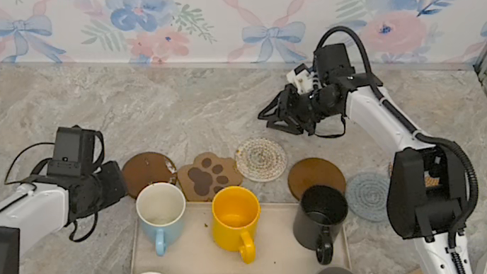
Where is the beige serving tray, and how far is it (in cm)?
(195, 257), 95.3 cm
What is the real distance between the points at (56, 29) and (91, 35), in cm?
7.7
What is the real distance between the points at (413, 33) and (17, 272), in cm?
102.0
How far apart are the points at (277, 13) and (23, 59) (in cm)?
60.1
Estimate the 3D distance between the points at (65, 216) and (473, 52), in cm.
102.6
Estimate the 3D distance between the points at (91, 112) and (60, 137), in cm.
38.0
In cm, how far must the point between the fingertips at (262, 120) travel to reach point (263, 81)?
12.9
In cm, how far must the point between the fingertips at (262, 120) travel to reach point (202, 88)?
16.6
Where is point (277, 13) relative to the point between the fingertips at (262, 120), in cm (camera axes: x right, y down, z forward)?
3.7, -23.5, 4.2
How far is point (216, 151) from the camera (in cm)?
108.3
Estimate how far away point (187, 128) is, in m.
1.121
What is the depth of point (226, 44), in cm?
122.1
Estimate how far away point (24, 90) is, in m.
1.191
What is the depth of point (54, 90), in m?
1.187
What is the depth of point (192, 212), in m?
0.998
